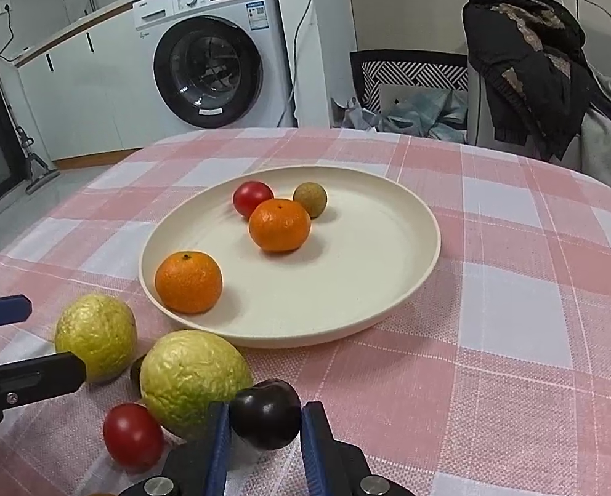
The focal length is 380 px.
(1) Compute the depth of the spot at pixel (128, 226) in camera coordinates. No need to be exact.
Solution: 13 in
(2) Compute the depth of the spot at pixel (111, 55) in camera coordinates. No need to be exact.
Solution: 59 in
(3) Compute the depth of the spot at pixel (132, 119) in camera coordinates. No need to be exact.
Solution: 67 in
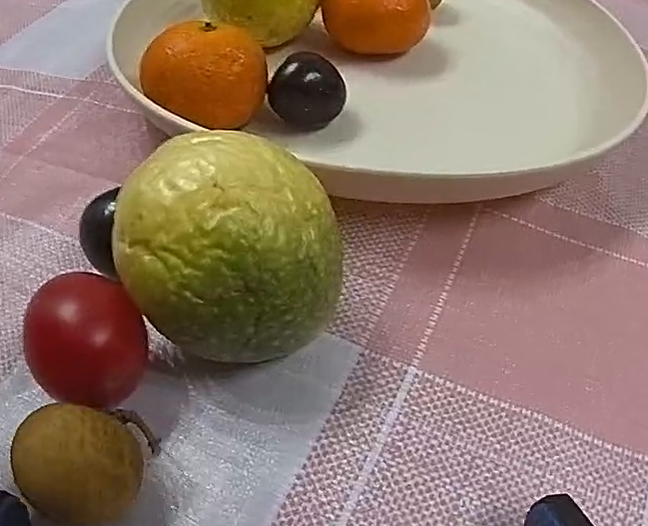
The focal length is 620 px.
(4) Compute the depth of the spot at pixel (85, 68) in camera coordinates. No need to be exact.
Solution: 9 in
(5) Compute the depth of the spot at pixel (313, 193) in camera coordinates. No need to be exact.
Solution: 5 in
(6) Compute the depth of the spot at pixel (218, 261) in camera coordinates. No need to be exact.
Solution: 4 in
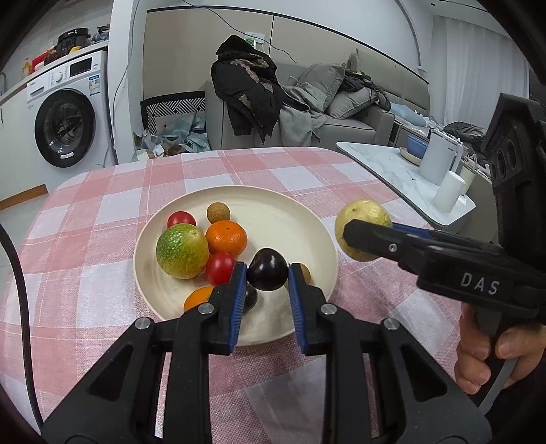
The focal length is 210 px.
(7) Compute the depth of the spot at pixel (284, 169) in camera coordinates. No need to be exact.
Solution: 15 in
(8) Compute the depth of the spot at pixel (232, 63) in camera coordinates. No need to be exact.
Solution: 33 in
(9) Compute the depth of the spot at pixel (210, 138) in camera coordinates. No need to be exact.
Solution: 55 in
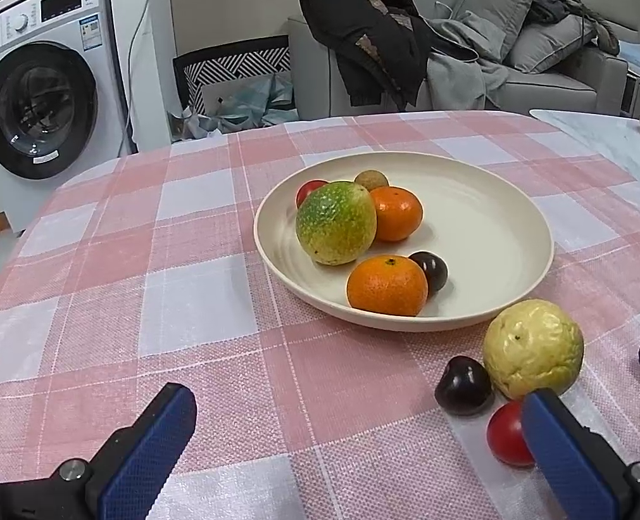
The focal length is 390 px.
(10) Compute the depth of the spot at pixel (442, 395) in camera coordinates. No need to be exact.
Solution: 6 in
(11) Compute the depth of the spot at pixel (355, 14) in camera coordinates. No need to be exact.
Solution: 35 in
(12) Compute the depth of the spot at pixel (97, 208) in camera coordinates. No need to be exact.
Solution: 14 in
